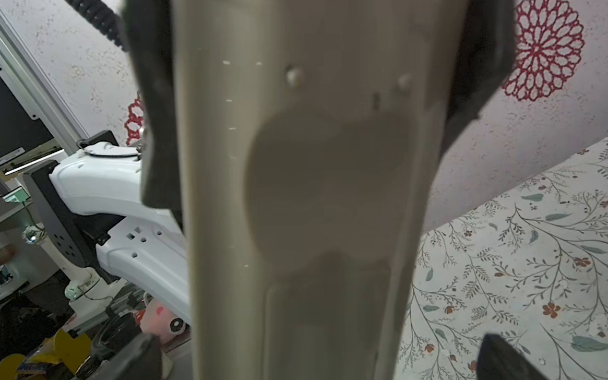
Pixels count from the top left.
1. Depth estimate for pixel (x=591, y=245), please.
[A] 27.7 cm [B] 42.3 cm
[B] 42.3 cm
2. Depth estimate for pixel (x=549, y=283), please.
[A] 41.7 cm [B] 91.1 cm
[A] 41.7 cm
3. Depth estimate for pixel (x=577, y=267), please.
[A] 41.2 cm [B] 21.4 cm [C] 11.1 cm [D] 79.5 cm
[A] 41.2 cm
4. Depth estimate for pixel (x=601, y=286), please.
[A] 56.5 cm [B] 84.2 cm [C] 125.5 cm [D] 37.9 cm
[D] 37.9 cm
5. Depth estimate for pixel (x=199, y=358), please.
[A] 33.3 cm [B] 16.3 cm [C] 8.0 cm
[C] 8.0 cm
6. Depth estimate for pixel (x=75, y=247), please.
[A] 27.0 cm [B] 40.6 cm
[B] 40.6 cm
